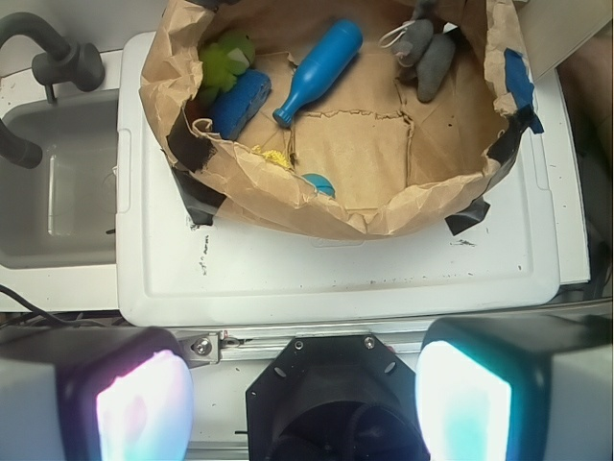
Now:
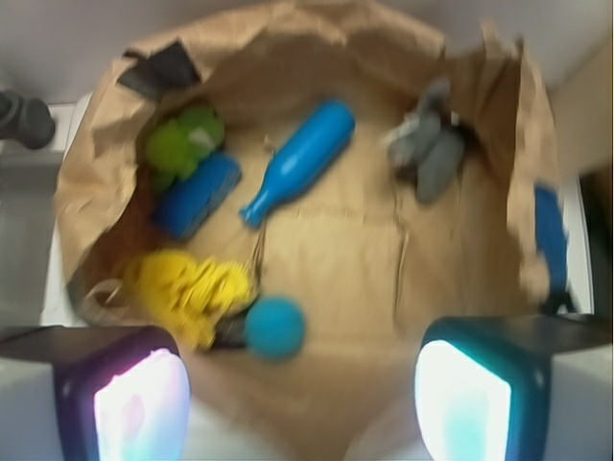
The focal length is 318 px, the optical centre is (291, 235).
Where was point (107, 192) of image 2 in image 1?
[184, 78]
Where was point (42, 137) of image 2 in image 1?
[97, 77]
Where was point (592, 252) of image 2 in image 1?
[574, 136]
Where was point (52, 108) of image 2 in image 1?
[102, 54]
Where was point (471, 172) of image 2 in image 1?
[463, 71]
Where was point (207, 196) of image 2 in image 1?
[246, 104]
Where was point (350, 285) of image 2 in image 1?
[368, 169]
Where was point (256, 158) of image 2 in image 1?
[282, 74]
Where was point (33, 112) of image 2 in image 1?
[89, 53]
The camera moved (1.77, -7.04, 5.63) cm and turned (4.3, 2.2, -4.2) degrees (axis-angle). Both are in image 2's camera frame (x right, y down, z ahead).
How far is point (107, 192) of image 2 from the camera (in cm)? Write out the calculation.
Same point in image 1: (184, 78)
Lens distortion: small
With the camera's turn undone = (184, 78) rotated by (-4.3, -2.2, 4.2) degrees = (185, 97)
Parallax in y = 97 − 192 = -95 px
Pixels from centre = 97 − 235 = -138 px
Depth = (focal length × move down − pixels from centre × move ahead) ÷ parallax = (318 × (-7.04) − (-138) × 5.63) ÷ (-95) = (-2238.72 − (-776.94)) ÷ (-95) = -1461.78 ÷ (-95) = 15.4 cm
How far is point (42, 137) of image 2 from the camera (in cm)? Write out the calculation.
Same point in image 1: (97, 77)
Lens distortion: too large to triangulate
Depth ≈ 27.4 cm
